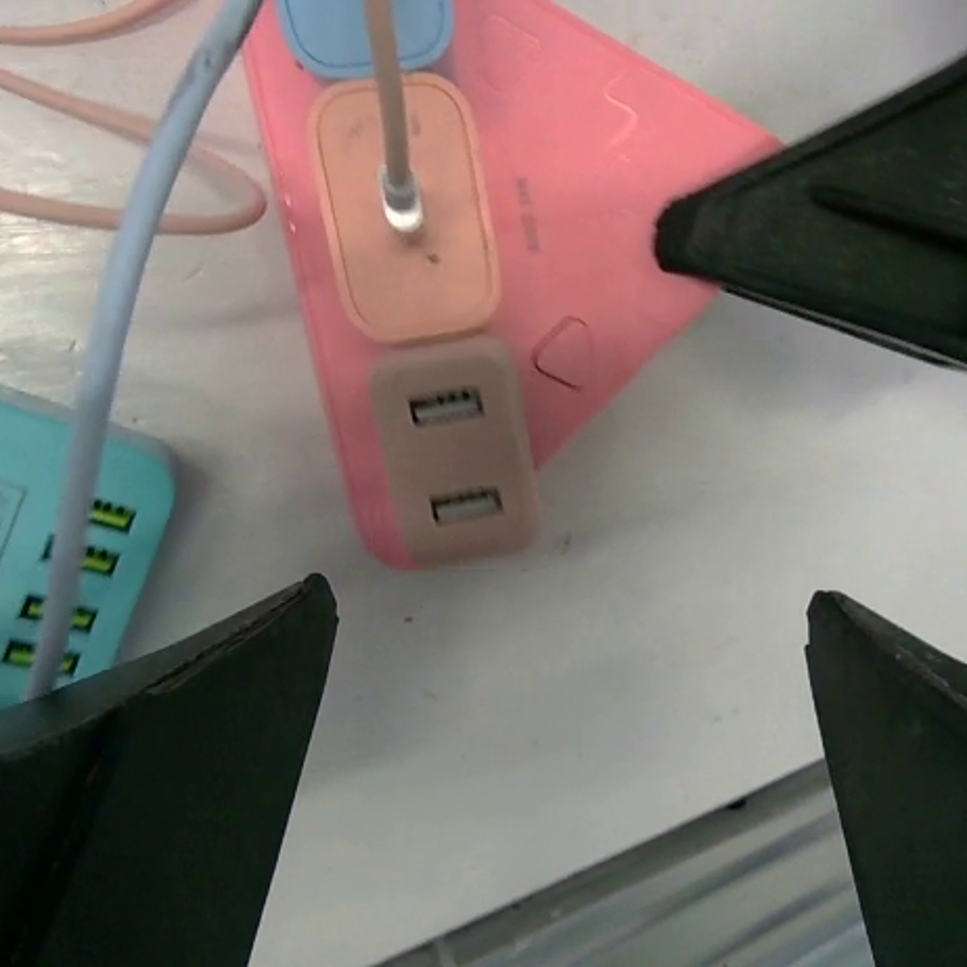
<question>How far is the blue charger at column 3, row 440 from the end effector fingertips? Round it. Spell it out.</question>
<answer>Eleven centimetres</answer>
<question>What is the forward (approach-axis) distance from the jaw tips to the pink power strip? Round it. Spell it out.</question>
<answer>Ten centimetres</answer>
